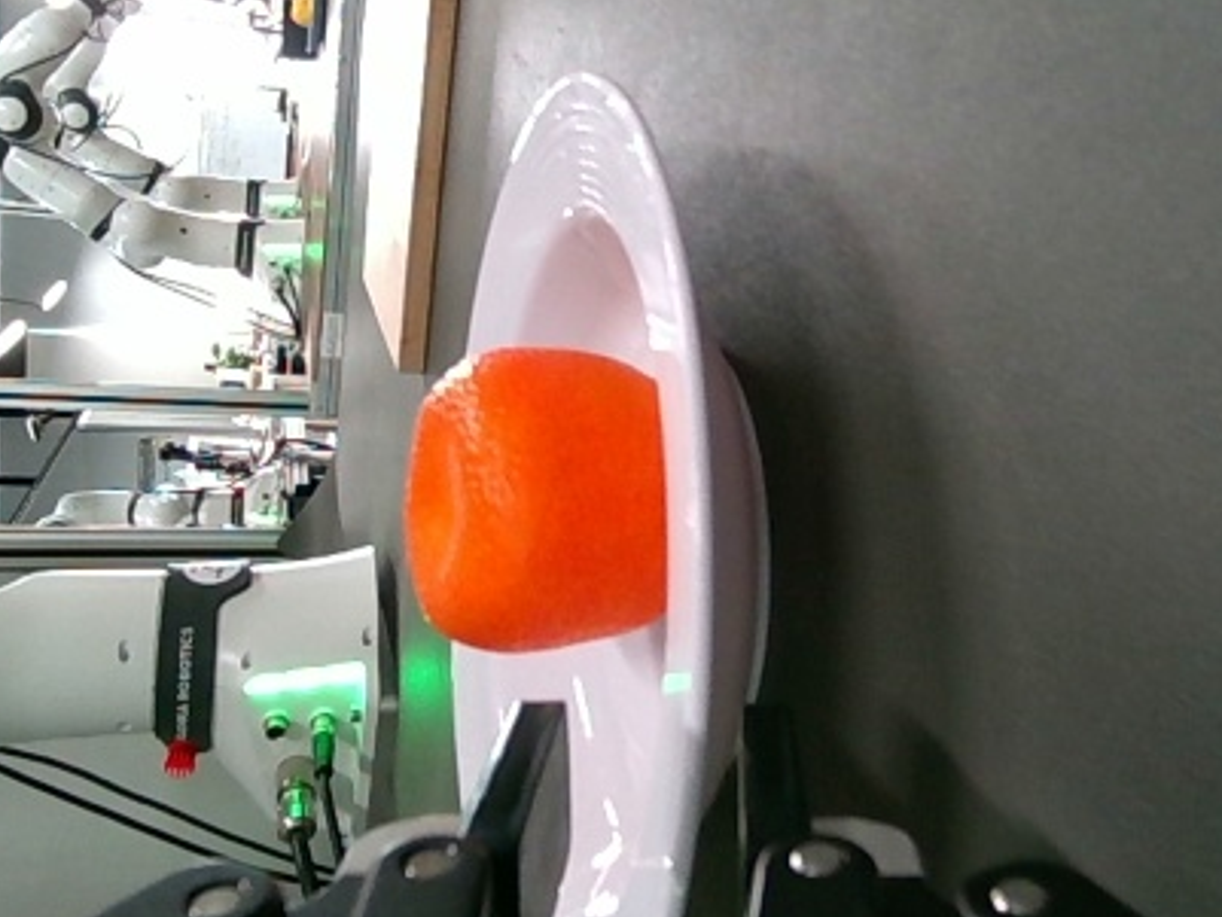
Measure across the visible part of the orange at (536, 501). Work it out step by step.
Actual size: about 6.0 cm
Edge pixels: (536, 348), (536, 647)
Size in pixels = 647 - 348 = 299 px
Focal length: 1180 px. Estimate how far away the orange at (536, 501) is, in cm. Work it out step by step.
Distance from the camera = focal length * actual size / size in pixels = 1180 * 6.0 / 299 = 23.7 cm
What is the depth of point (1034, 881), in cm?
11.1
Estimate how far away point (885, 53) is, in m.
0.205
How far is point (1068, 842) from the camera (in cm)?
14.9
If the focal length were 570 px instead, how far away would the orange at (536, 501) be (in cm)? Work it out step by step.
Distance from the camera = focal length * actual size / size in pixels = 570 * 6.0 / 299 = 11.4 cm
